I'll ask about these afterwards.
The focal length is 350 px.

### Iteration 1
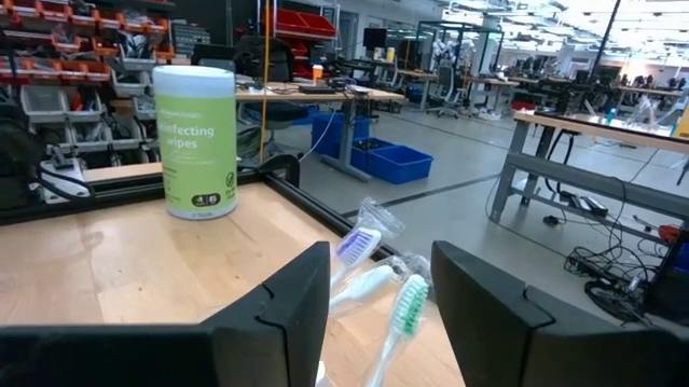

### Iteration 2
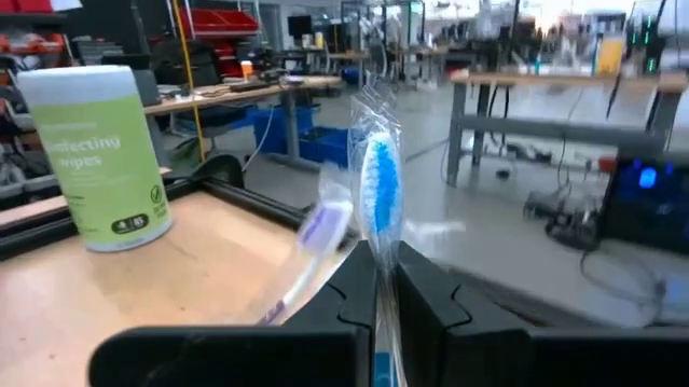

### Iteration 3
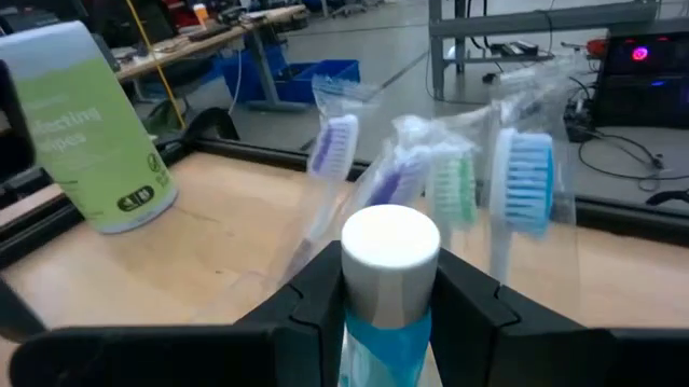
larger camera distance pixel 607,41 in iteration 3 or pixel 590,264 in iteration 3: pixel 607,41 in iteration 3

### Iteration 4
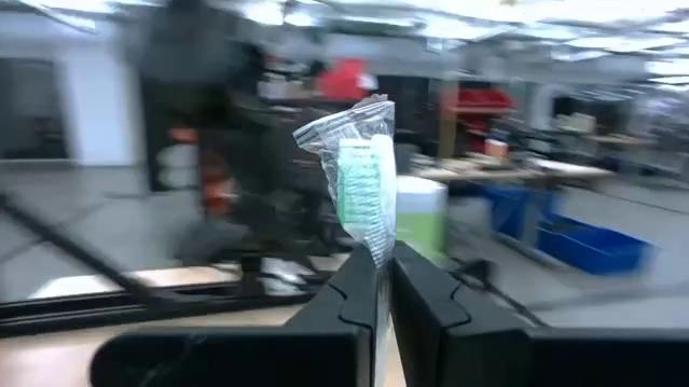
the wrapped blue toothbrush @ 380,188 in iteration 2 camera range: 10.0 cm
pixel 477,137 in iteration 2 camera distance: 274.2 cm
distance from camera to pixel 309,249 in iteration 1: 9.5 cm
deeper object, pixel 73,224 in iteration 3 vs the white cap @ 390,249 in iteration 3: pixel 73,224 in iteration 3
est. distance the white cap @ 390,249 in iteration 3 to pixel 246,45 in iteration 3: 310.4 cm
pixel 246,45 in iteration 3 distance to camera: 282.1 cm
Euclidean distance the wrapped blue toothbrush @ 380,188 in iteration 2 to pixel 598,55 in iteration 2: 255.6 cm
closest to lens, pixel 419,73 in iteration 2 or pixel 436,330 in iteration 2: pixel 436,330 in iteration 2
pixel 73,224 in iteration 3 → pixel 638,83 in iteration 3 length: 242.0 cm
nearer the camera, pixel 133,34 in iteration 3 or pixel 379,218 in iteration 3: pixel 379,218 in iteration 3
